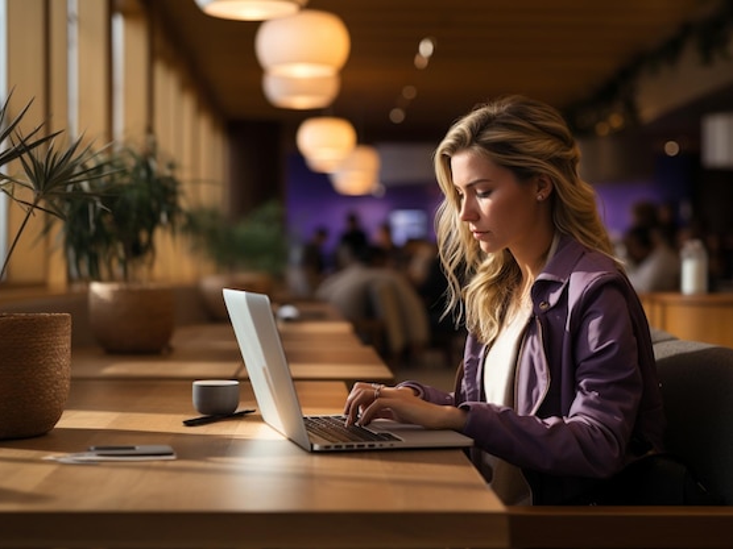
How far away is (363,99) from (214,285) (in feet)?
25.7

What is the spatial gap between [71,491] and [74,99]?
5.26m

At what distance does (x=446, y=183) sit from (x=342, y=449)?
0.82 metres

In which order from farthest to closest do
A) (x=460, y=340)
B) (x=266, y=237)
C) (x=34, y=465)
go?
(x=460, y=340) → (x=266, y=237) → (x=34, y=465)

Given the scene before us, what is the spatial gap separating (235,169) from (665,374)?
12417 millimetres

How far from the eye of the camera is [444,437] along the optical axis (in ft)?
5.81

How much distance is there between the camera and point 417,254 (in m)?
15.2

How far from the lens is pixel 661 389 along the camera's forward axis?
2.08 meters

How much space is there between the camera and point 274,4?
4280 mm

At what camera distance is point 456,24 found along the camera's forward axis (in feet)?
30.2

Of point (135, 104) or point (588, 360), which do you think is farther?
point (135, 104)

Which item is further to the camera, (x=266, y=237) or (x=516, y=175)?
(x=266, y=237)

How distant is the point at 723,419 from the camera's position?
1908 mm

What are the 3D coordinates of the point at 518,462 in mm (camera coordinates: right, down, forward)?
(239, 296, 1752)

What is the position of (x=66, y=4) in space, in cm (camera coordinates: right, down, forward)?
(-151, -136, 561)

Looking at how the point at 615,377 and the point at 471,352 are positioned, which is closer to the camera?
the point at 615,377

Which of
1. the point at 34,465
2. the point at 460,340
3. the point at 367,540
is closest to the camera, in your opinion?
the point at 367,540

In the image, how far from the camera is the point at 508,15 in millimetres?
8785

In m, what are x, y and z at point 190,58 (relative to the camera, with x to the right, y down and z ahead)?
(-1.67, -2.05, 10.57)

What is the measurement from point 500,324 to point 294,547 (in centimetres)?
110

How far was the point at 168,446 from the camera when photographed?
1677 mm

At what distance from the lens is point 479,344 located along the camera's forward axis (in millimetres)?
2323

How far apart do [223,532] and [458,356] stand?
987 cm
